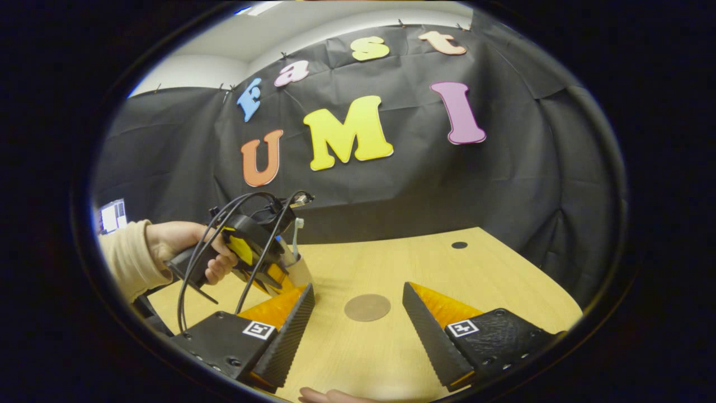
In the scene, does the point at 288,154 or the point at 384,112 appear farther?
the point at 288,154

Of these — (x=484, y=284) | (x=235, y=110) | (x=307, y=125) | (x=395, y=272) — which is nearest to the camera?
(x=484, y=284)

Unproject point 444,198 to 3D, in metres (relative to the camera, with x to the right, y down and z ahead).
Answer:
(0.303, -0.033, 0.594)

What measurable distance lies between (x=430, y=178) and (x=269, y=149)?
76.6 centimetres

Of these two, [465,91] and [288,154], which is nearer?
[465,91]

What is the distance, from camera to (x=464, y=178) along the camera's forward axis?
55.2 cm

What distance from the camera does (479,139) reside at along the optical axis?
480mm

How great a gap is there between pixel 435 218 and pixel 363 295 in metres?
0.420

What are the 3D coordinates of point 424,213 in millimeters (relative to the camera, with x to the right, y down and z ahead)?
(236, 29, 625)

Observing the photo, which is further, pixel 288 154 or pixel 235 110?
pixel 235 110

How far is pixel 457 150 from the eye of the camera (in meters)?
0.532

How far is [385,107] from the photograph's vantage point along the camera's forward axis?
1.989 feet

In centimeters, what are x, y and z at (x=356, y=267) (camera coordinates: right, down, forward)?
(-0.9, 19.6, 48.1)

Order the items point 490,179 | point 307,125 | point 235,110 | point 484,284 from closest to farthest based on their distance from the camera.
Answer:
point 484,284 → point 490,179 → point 307,125 → point 235,110

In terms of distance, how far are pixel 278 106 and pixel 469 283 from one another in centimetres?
116.3

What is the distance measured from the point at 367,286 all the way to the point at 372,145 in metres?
0.543

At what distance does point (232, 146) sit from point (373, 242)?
3.509ft

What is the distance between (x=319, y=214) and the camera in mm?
722

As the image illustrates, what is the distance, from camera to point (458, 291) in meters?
0.287

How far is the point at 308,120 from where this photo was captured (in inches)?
28.37

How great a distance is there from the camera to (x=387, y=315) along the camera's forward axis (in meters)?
0.268

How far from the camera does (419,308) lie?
100mm

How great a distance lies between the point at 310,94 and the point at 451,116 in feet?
2.184
